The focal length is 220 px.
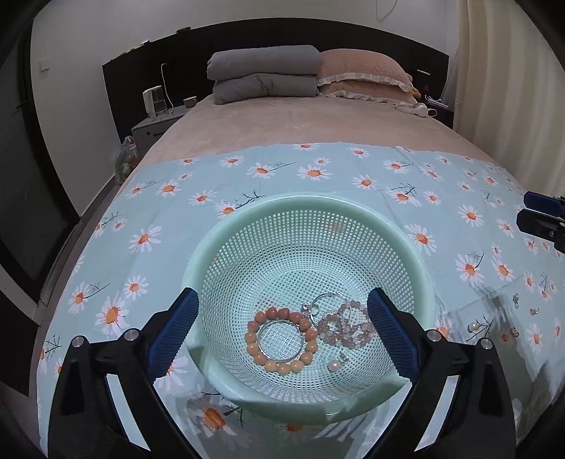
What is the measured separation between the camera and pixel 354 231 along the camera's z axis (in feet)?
0.742

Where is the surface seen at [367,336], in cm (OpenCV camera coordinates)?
(8.7, 10.9, 19.1)

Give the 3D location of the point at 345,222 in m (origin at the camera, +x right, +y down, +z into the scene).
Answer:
(0.068, -0.007, 0.229)

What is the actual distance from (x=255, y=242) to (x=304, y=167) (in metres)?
0.256

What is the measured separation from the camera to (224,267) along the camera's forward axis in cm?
20.9

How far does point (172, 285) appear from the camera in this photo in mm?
240

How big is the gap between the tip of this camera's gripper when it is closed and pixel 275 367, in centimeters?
10.2

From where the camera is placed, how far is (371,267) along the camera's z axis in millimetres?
225

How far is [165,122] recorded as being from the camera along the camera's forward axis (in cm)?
113.2

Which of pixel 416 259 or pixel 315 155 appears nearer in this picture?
pixel 416 259

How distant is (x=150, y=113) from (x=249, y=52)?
78.4 centimetres

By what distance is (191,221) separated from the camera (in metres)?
0.328

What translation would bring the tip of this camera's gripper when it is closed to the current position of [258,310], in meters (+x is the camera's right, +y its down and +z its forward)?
(-0.025, 0.051, 0.089)

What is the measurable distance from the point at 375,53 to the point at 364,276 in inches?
61.87

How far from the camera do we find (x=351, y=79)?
3.490 ft

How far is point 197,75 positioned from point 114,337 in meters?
1.690

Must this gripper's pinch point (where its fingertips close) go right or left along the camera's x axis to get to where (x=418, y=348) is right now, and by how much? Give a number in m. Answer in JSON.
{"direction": "right", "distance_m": 0.050}

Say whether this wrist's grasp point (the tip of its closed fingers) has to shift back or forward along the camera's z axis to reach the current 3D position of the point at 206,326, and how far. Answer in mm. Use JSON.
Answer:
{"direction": "forward", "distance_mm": 21}

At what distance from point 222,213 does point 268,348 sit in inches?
8.76

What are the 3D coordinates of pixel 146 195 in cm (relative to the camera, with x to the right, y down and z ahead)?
(-29.1, -7.3, 39.9)

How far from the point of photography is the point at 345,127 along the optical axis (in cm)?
64.6

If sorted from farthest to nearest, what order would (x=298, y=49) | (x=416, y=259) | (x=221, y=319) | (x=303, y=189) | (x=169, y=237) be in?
1. (x=298, y=49)
2. (x=303, y=189)
3. (x=169, y=237)
4. (x=221, y=319)
5. (x=416, y=259)

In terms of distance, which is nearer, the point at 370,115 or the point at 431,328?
the point at 431,328

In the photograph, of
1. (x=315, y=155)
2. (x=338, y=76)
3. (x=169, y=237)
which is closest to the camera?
(x=169, y=237)

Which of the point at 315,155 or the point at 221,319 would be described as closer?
the point at 221,319

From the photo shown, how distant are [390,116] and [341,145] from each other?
58.0cm

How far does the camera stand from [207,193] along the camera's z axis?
0.388 metres
